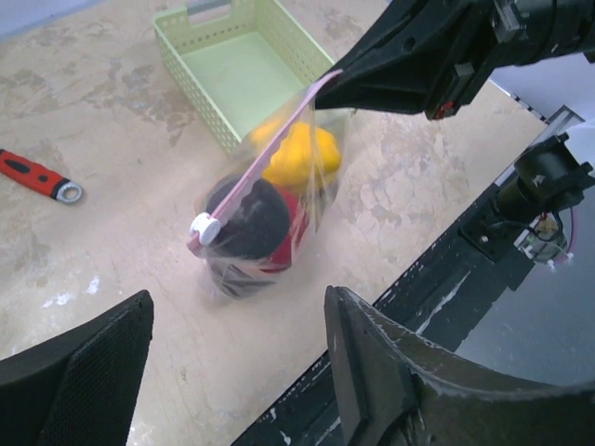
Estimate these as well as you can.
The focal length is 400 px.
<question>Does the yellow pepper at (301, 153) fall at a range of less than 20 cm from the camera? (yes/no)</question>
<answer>No</answer>
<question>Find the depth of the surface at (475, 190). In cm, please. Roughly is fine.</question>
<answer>67 cm</answer>
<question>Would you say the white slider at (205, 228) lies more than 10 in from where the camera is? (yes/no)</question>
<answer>No</answer>
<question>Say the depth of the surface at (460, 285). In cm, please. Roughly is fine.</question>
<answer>57 cm</answer>
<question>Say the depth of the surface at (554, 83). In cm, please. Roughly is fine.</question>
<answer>81 cm</answer>
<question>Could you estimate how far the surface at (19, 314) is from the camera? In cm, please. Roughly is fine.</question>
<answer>44 cm</answer>
